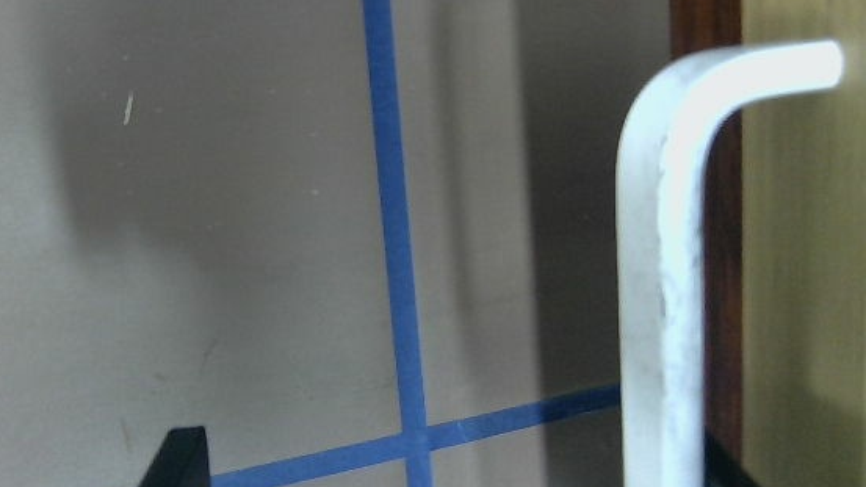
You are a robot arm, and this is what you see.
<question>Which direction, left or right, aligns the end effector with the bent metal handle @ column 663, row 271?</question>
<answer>Right.</answer>
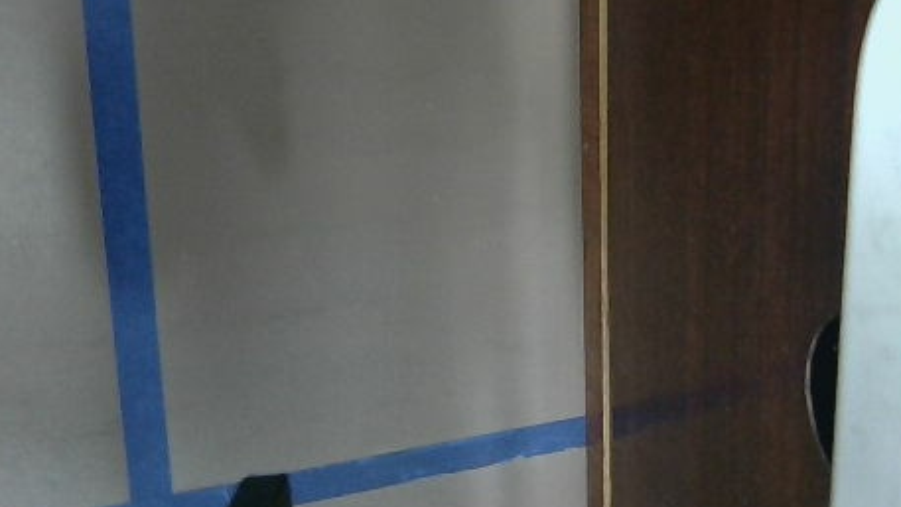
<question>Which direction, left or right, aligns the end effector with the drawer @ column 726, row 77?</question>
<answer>Right.</answer>
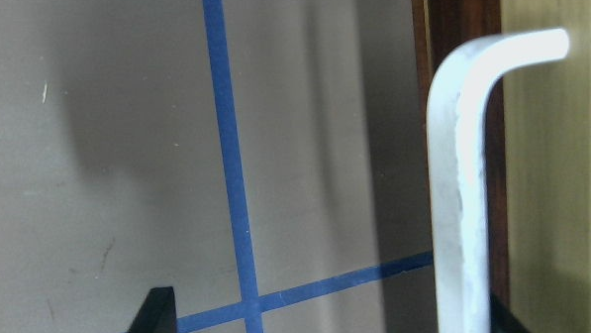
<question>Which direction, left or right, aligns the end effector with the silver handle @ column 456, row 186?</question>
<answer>Right.</answer>
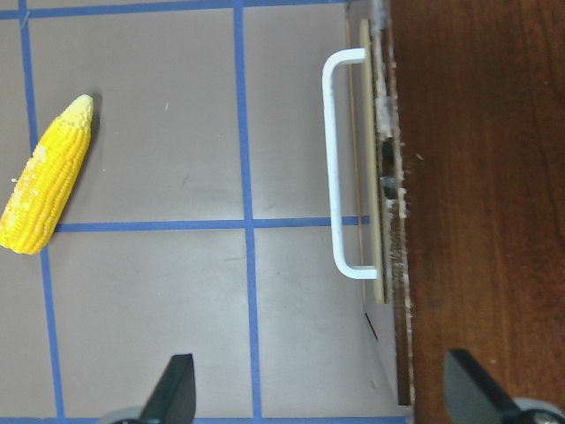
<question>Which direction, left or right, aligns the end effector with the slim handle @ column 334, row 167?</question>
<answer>Right.</answer>
